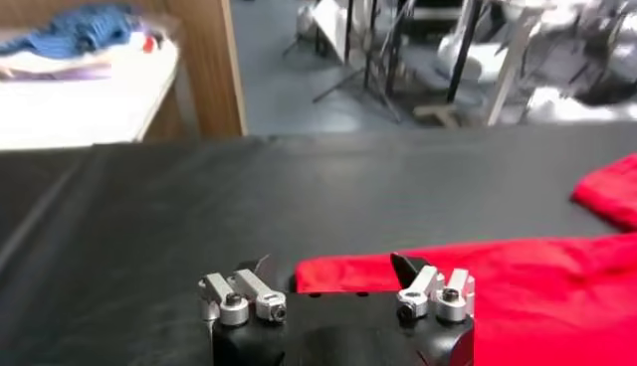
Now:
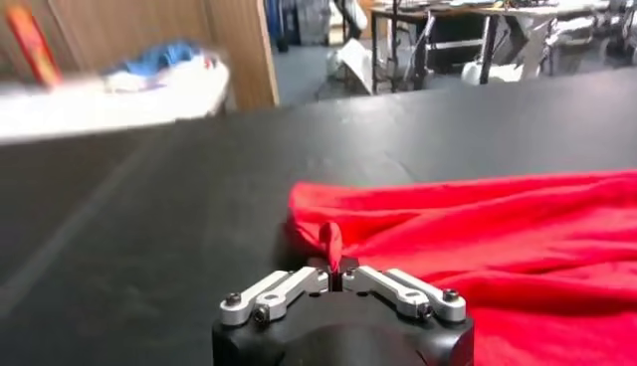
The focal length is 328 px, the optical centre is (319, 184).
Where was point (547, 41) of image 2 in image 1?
[531, 34]
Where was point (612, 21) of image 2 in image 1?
[600, 26]
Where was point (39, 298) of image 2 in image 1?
out of view
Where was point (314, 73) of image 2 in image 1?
[282, 29]
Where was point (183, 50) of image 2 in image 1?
[115, 24]
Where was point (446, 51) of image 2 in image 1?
[423, 22]
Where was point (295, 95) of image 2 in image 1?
[261, 55]
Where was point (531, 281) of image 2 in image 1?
out of view
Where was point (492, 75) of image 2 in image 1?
[469, 56]
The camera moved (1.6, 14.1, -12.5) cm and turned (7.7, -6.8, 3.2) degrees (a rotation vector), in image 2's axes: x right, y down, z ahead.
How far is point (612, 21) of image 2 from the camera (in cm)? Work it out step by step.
In image 1: (600, 26)
Lens distortion: small
With the camera's turn undone = (600, 26) rotated by (-7.7, 6.8, -3.2) degrees = (646, 46)
Disparity in x = 646 - 612 = 34 px
Pixels from centre = 646 - 319 = 327 px
Depth = (focal length · move right - pixels from centre · move ahead) / disparity = (328 · 1.6 - 327 · (-12.5)) / 34 = (524.8 - (-4087.5)) / 34 = 4612.3 / 34 = 135.7 cm
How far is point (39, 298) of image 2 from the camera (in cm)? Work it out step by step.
In image 1: out of view, so can't triangulate
Depth ≈ 24.5 cm
